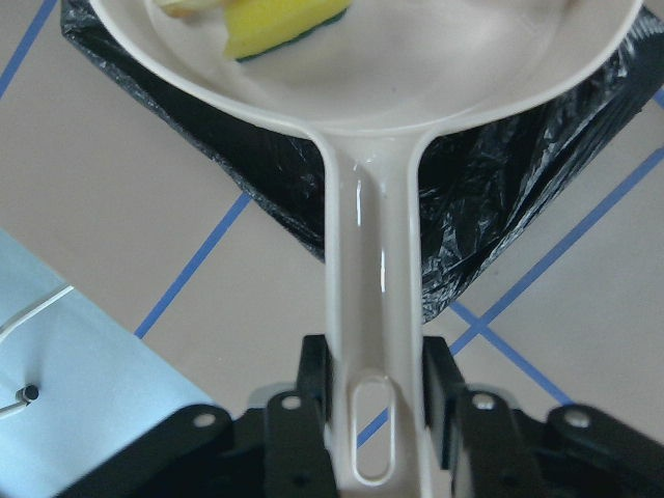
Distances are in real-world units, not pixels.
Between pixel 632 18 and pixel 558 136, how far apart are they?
0.444ft

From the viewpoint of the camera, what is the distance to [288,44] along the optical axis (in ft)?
0.697

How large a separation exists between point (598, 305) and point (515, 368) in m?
0.089

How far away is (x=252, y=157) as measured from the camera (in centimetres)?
33.4

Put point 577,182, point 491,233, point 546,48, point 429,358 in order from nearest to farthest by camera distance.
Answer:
point 429,358 < point 546,48 < point 491,233 < point 577,182

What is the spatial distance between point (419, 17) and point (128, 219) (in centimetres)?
32.6

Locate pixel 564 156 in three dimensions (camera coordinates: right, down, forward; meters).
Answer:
(0.145, -0.058, 0.305)

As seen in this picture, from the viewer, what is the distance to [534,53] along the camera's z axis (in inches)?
8.01

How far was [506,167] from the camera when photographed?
31.2cm

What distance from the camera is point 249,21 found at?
206mm

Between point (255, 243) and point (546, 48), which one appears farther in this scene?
point (255, 243)

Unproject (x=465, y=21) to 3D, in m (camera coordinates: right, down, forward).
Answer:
(0.056, -0.099, 0.209)

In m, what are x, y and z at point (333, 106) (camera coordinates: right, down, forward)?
(-0.001, -0.061, 0.208)

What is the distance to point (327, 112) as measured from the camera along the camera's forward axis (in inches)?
8.16

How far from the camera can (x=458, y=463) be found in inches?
3.95

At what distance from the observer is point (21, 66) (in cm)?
42.7

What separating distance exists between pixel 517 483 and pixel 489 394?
28 millimetres

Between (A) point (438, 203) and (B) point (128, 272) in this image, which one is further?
(B) point (128, 272)

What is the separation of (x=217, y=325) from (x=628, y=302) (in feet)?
1.185

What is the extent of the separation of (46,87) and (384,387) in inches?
17.08

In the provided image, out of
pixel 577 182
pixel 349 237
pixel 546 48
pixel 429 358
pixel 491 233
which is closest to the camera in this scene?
pixel 429 358

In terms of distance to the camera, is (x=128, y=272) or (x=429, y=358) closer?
(x=429, y=358)

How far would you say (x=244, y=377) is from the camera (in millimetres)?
447
